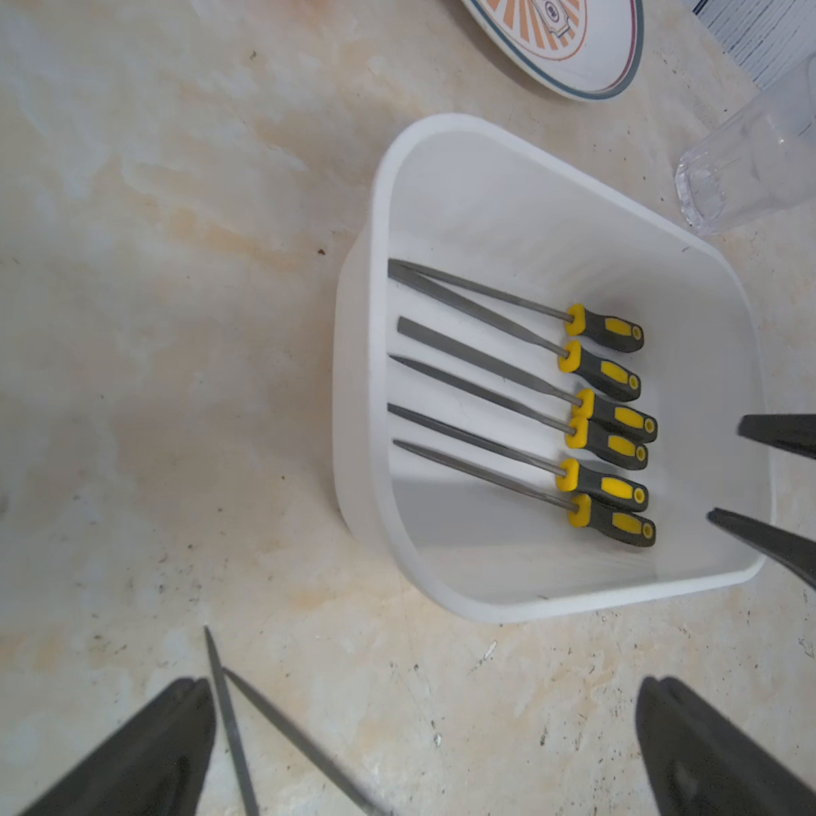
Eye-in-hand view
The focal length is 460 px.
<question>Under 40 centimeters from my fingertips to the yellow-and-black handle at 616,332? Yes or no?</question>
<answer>yes</answer>
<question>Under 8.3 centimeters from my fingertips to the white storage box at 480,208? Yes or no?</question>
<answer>no</answer>
